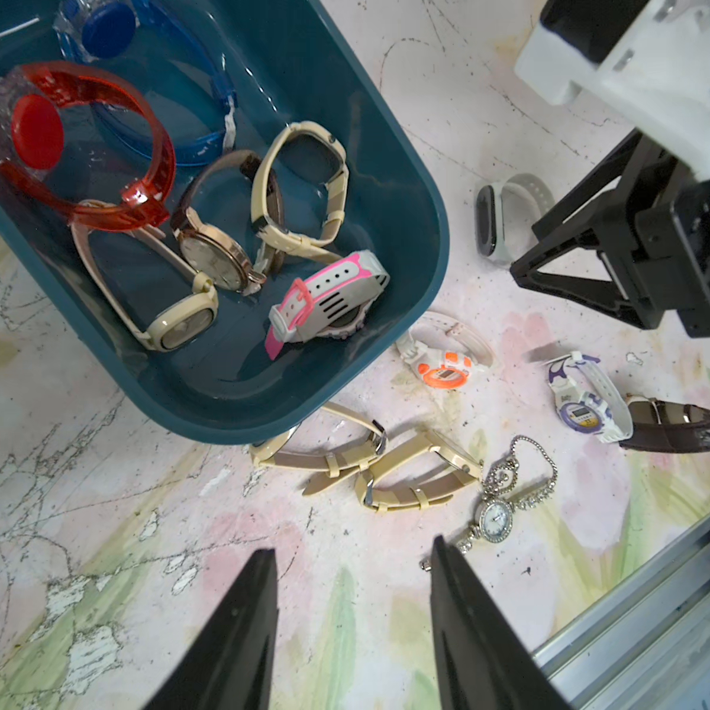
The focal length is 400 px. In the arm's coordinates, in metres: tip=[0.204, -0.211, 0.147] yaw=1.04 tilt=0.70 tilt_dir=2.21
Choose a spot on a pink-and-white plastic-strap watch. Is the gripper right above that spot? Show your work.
Pink-and-white plastic-strap watch: at (325, 304)
Where the gripper would land: (278, 483)
Error right in the image ≈ 0.015 m
Error up in the image ≈ 0.087 m
Image right, in the arm's axes = (cos(yaw), sin(yaw)) = (cos(1.04), sin(1.04)) = (0.506, 0.862)
Image up, in the arm's axes = (-sin(yaw), cos(yaw)) = (-0.862, 0.506)
Move = error right · image right + error up · image up = 0.015 · (0.506, 0.862) + 0.087 · (-0.862, 0.506) = (-0.067, 0.057) m
New position = tip + move = (0.204, -0.211) + (-0.067, 0.057) = (0.137, -0.154) m
Distance to move = √((-0.067)² + 0.057²) = 0.088 m
Lined up (within 0.02 m)? 0.088 ≥ 0.02, so no
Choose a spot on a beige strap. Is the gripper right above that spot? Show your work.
Beige strap: at (436, 491)
Where the gripper would land: (278, 483)
Error right in the image ≈ 0.092 m
Error up in the image ≈ -0.008 m
Image right, in the arm's axes = (cos(yaw), sin(yaw)) = (cos(1.04), sin(1.04)) = (0.506, 0.862)
Image up, in the arm's axes = (-sin(yaw), cos(yaw)) = (-0.862, 0.506)
Move = error right · image right + error up · image up = 0.092 · (0.506, 0.862) + (-0.008) · (-0.862, 0.506) = (0.053, 0.075) m
New position = tip + move = (0.204, -0.211) + (0.053, 0.075) = (0.257, -0.136) m
Distance to move = √(0.053² + 0.075²) = 0.092 m
Lined up (within 0.02 m)? 0.092 ≥ 0.02, so no
